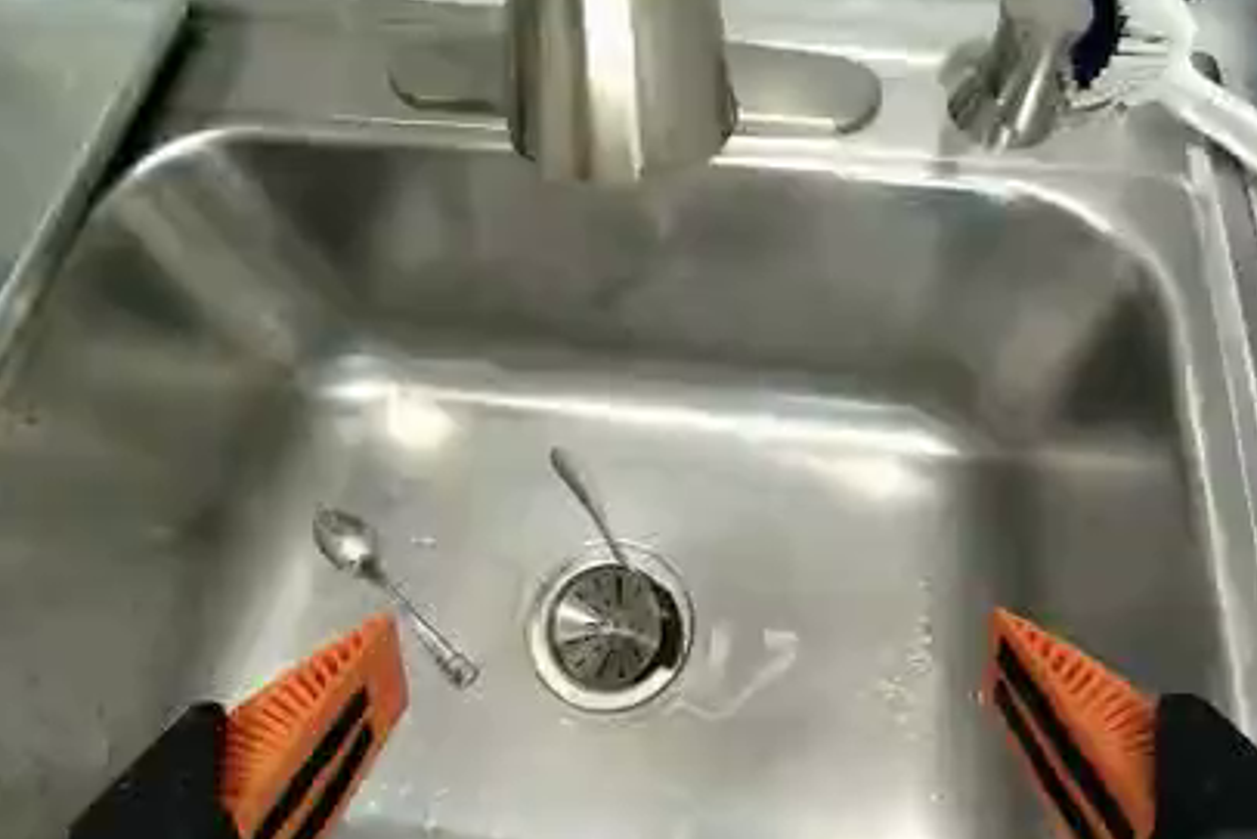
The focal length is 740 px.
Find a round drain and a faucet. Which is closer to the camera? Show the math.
Round drain: at (614, 620), depth: about 50.5 cm
Faucet: at (620, 94), depth: about 15.1 cm
Comparison: 15.1 < 50.5
Closer to the camera: faucet
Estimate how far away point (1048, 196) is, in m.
0.366
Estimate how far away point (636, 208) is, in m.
0.409
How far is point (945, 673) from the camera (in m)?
0.481
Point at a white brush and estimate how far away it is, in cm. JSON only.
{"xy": [1150, 69], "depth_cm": 35.3}
